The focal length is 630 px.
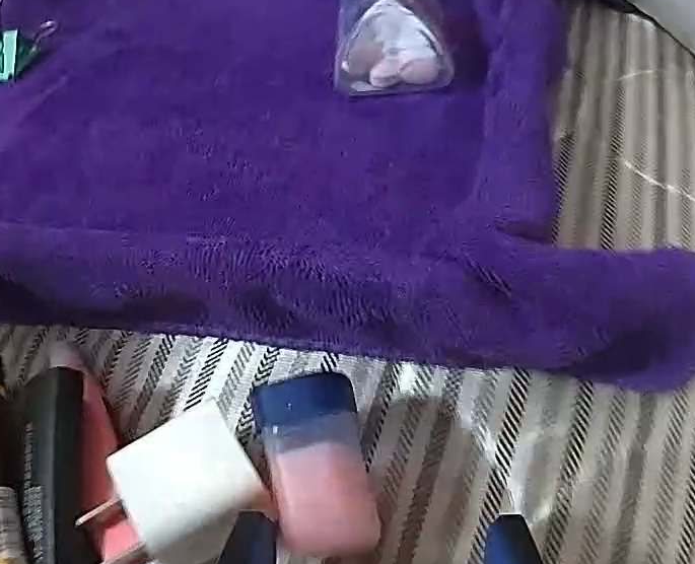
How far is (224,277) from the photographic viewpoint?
0.135 meters

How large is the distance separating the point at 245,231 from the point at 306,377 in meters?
0.071

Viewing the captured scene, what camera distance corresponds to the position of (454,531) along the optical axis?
12.7cm

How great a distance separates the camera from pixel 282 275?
130 millimetres

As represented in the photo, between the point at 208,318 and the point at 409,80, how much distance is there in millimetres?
105

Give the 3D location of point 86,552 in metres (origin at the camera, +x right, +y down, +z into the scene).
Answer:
(-0.061, 0.060, 0.125)

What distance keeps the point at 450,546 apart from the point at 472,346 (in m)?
0.044

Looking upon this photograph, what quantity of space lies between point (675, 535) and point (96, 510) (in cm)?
13.1

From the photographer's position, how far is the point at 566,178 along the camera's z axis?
0.182 meters

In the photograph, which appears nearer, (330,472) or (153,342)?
(330,472)

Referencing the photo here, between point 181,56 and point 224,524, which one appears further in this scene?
point 181,56

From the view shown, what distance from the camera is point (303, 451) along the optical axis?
11.4cm

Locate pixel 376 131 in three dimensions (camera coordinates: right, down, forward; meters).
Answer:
(0.009, -0.049, 0.197)

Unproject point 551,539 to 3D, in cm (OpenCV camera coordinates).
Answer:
(4.4, 5.5, 12.2)

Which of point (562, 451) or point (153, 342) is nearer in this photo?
point (562, 451)

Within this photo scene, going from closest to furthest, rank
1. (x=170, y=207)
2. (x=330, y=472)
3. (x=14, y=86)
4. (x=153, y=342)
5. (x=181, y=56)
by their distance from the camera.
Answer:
1. (x=330, y=472)
2. (x=153, y=342)
3. (x=170, y=207)
4. (x=181, y=56)
5. (x=14, y=86)

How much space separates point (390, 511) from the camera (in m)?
0.132

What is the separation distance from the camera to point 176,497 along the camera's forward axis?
0.383 ft

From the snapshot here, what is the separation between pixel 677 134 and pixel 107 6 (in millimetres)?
276

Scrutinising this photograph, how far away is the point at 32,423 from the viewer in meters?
0.136

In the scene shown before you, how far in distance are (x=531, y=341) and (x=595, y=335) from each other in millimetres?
13

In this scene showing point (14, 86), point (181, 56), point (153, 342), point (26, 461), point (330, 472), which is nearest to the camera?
point (330, 472)

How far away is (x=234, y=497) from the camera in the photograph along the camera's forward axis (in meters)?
0.117
